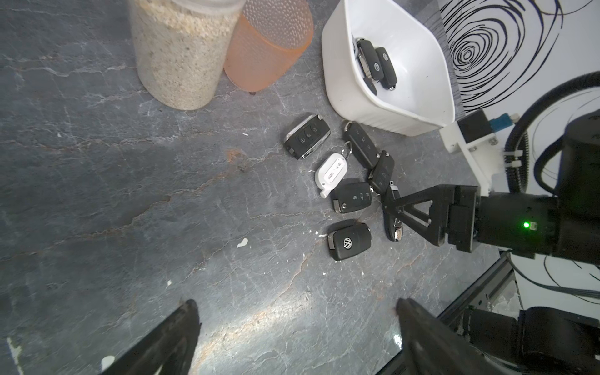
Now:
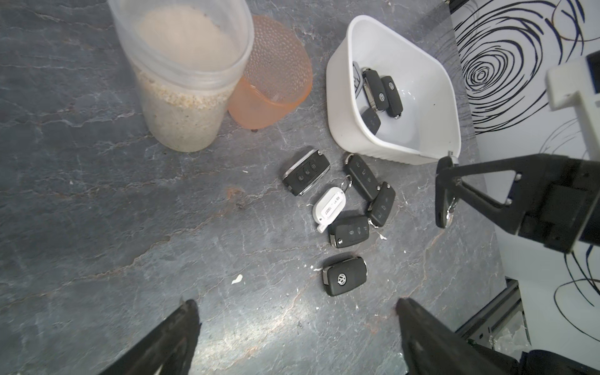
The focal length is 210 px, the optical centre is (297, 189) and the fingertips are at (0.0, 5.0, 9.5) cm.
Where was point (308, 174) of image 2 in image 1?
[309, 137]
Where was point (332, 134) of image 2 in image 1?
[330, 101]
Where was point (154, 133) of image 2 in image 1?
[148, 85]
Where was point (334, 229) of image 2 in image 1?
[338, 194]
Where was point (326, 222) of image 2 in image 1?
[329, 188]
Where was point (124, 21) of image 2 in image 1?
out of view
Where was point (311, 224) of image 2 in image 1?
[314, 190]
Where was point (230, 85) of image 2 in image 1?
[235, 6]
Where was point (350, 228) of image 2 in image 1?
[352, 193]
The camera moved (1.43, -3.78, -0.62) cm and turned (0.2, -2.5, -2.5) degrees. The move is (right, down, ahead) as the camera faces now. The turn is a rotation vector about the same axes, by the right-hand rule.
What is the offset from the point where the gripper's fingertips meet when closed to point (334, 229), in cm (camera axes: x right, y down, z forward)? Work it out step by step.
In image 1: (338, 194)
Lens distortion: small, but non-square pixels can throw off triangulation
Depth ≈ 26.0 cm
Right of the camera ≈ 4.6 cm
Down from the camera ≈ 4.6 cm
From the fingertips = (right, down, depth) - fingertips = (4.6, 4.6, 26.0) - (0.0, 5.0, 9.5) = (4.6, -0.4, 16.5) cm
Between the fingers? no
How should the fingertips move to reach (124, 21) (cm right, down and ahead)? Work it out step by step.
In image 1: out of view, so can't triangulate
Depth ≈ 8.8 cm
Right of the camera ≈ -7.3 cm
Down from the camera ≈ -6.7 cm
From the fingertips = (right, down, depth) - fingertips = (-7.3, -6.7, 8.8) - (0.0, 5.0, 9.5) = (-7.3, -11.7, -0.7) cm
Between the fingers? no
